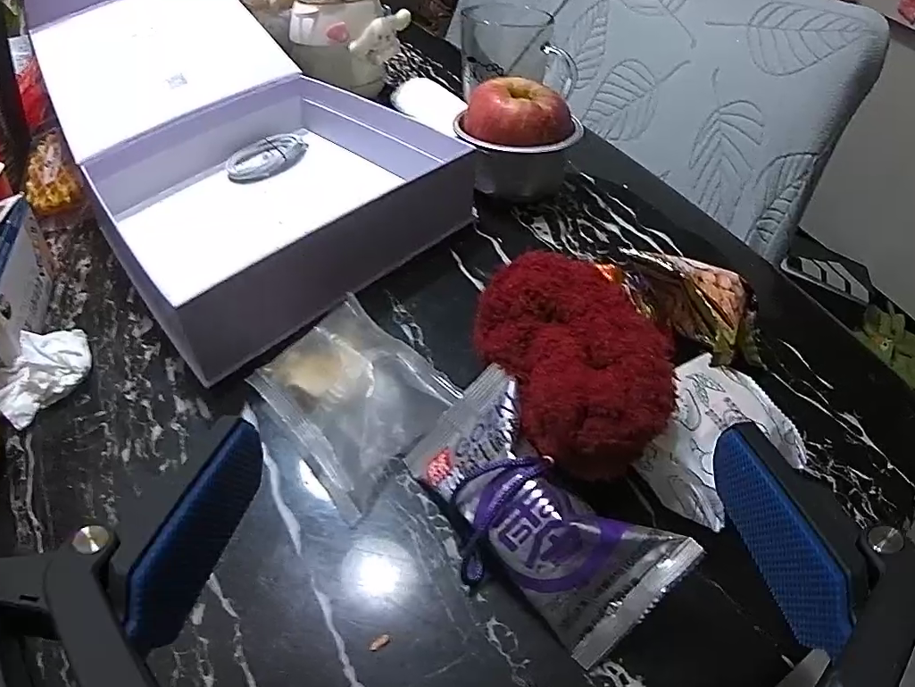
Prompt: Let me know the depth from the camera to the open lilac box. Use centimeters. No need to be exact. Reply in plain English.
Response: From where the picture was taken, the open lilac box is about 41 centimeters away.

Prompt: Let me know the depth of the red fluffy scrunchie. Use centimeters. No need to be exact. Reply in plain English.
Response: From where the picture was taken, the red fluffy scrunchie is about 21 centimeters away.

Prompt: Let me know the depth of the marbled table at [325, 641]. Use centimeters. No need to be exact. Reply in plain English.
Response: From where the picture was taken, the marbled table is about 17 centimeters away.

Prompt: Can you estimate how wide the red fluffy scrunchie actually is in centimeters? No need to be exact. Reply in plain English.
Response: The real width of the red fluffy scrunchie is roughly 7 centimeters.

